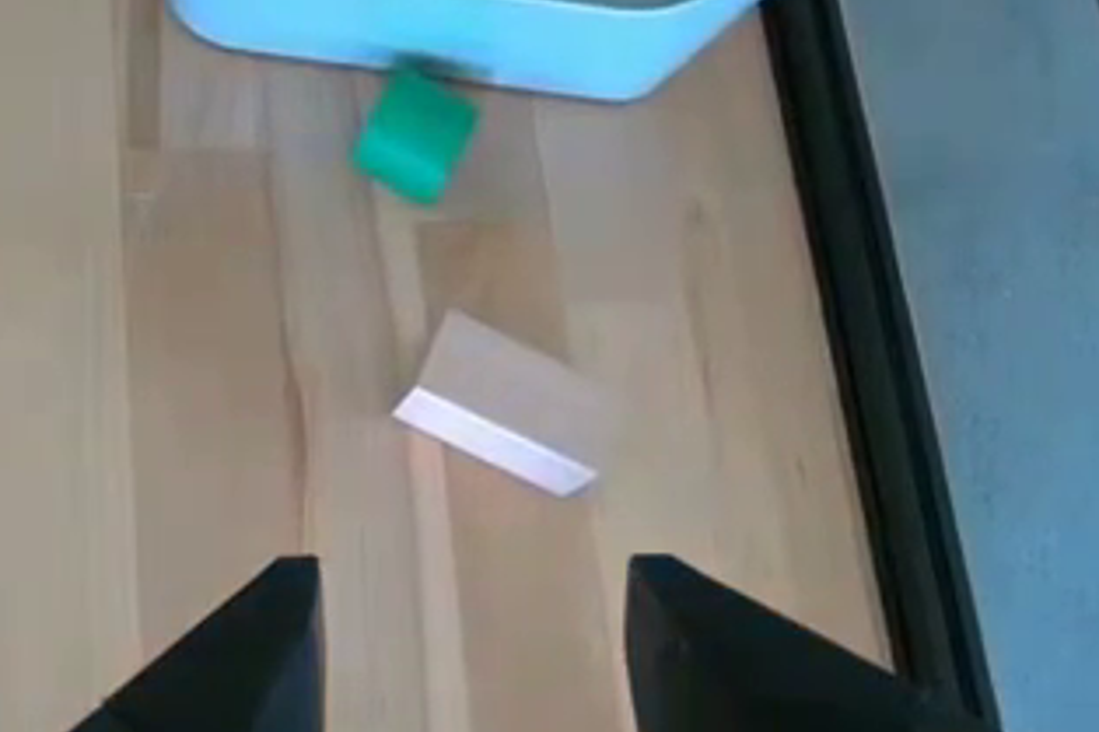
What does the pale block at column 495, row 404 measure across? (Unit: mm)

38 millimetres

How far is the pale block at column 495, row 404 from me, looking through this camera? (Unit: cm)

33.3 centimetres

